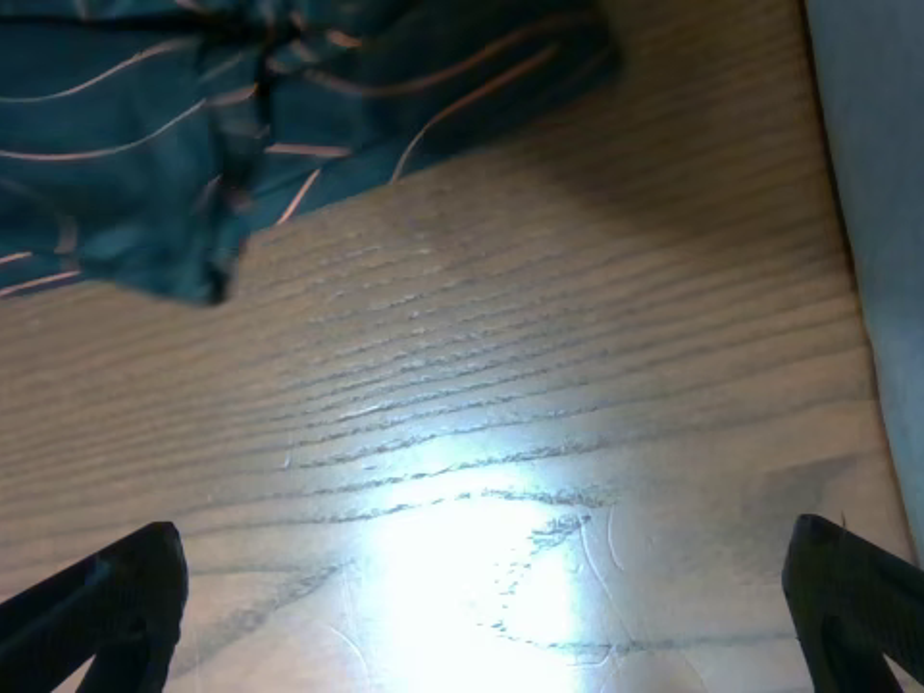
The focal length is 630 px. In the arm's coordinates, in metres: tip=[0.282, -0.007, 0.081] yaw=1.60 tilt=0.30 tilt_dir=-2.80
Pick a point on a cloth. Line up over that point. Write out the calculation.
Cloth: pixel (106, 133)
Where the gripper would land: (511, 415)
Gap right in the picture ≈ -0.122 m
Gap up in the picture ≈ 0.084 m
Picture right, in the arm's axes = (cos(yaw), sin(yaw)) = (cos(1.60), sin(1.60)) = (-0.029, 1.000)
Picture up, in the arm's axes = (-sin(yaw), cos(yaw)) = (-1.000, -0.029)
Move = gap right × picture right + gap up × picture up = -0.122 × (-0.029, 1.000) + 0.084 × (-1.000, -0.029) = (-0.080, -0.124) m
Target = tip + move = (0.282, -0.007) + (-0.080, -0.124) = (0.202, -0.131) m
Length of the move = √((-0.080)² + (-0.124)²) = 0.148 m
Already lined up (within 0.02 m)? 0.148 ≥ 0.02, so no
